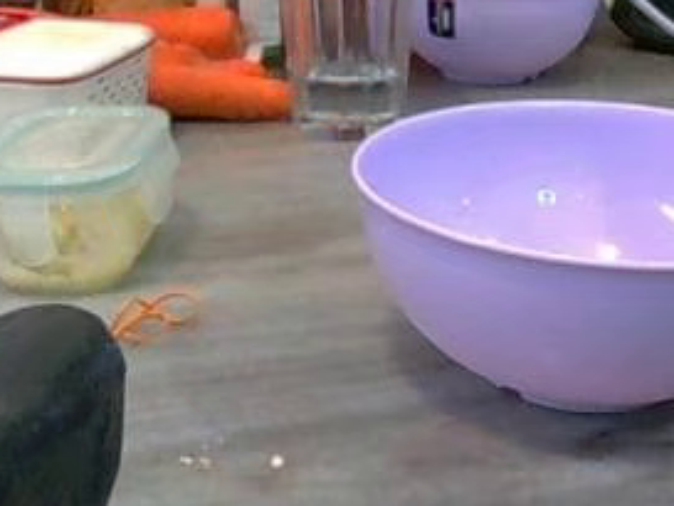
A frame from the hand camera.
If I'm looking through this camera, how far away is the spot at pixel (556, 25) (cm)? About 58.8 cm
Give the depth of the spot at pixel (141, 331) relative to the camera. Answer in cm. About 32.6 cm
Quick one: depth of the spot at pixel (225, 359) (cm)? About 30.8 cm
